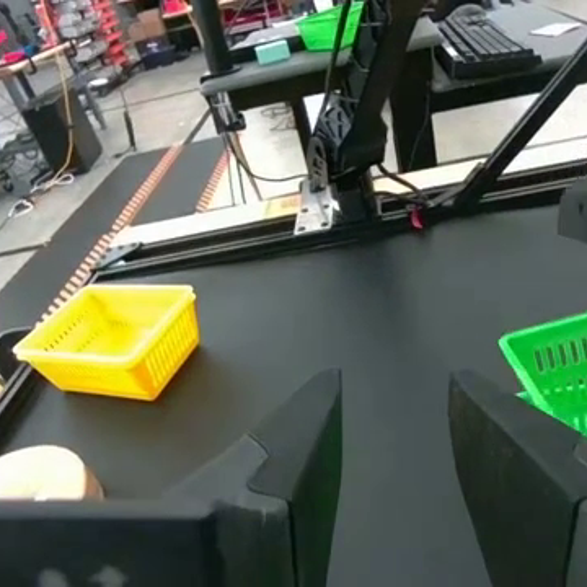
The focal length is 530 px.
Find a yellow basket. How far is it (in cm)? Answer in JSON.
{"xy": [124, 325], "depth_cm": 59.8}
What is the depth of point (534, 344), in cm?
31.7
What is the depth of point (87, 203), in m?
3.175
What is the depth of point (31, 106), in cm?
347.6
